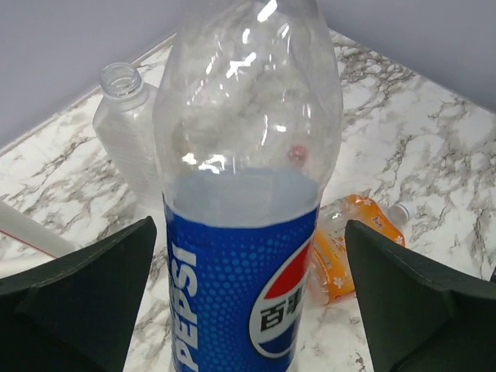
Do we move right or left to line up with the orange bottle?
right
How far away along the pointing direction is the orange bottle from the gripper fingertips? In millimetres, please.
71mm more.
